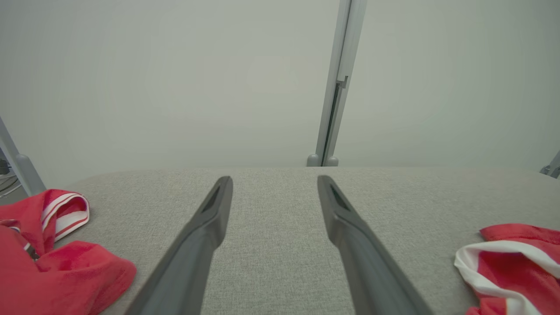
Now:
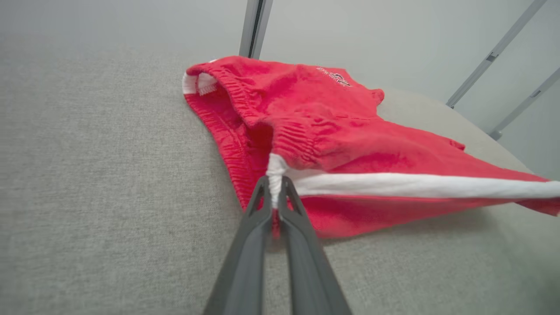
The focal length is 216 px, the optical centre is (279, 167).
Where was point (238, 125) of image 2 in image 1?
hidden
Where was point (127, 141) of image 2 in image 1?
[278, 281]
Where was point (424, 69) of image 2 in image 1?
[510, 134]
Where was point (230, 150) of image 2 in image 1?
hidden
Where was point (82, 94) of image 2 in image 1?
[236, 233]
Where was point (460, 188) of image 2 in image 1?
out of view
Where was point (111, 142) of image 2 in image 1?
[267, 282]
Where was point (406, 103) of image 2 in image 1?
[507, 191]
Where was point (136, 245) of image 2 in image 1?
out of view
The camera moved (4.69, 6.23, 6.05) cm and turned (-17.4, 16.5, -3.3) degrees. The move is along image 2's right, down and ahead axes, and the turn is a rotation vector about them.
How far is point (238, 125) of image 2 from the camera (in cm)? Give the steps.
Match in image 1: hidden, so can't triangulate
Depth by eye ≈ 18.5 cm
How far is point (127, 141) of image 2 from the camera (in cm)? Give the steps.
Match in image 1: (278, 281)
Lens distortion: small
With the camera's turn undone = (278, 281) rotated by (17.4, -16.5, 3.3) degrees = (212, 208)
Shift in x = 212 - 127 = 85 px
Pixels from centre = 212 - 279 = -67 px
Depth = (focal length · move right - pixels from centre · move ahead) / shift = (216 · 4.69 - (-67) · 6.05) / 85 = (1013.04 - (-405.35)) / 85 = 1418.39 / 85 = 16.7 cm
